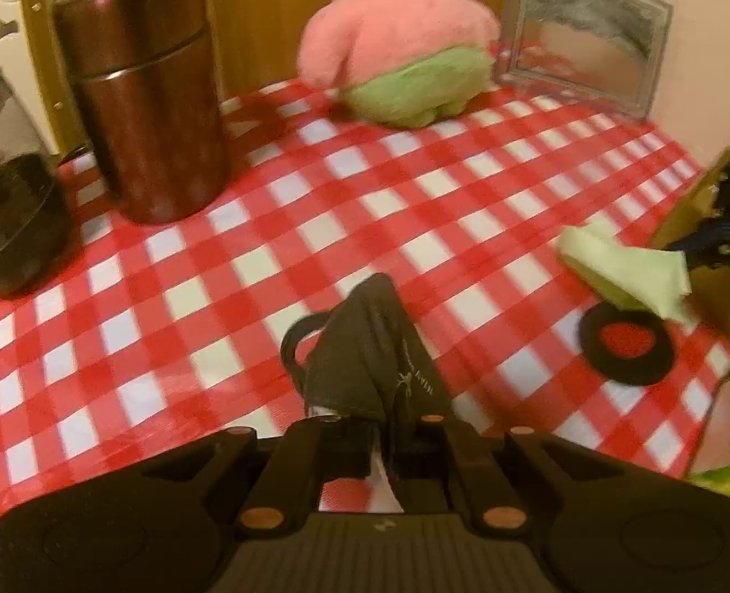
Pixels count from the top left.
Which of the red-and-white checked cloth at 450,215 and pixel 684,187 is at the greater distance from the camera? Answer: Pixel 684,187.
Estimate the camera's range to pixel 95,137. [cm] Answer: 23.2 cm.
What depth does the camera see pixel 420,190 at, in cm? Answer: 32.9 cm.
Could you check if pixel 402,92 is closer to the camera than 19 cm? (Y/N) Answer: N.
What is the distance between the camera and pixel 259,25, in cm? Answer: 34.9 cm.
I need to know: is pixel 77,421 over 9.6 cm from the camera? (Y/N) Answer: Y.
